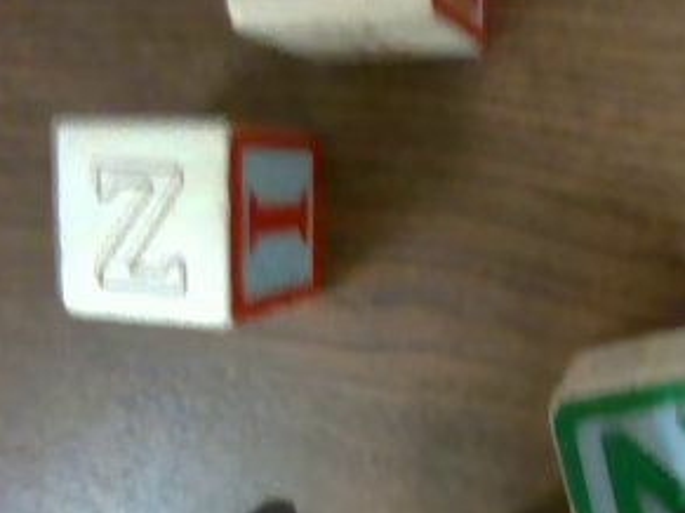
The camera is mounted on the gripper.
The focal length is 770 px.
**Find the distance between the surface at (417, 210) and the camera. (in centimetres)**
13.5 cm

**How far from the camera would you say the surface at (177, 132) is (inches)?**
4.6 in

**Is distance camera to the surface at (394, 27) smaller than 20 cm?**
Yep

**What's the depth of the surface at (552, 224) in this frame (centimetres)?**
12.6 cm

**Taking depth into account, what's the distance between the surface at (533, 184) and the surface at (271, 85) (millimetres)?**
52 mm

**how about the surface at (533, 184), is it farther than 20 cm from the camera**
Nope

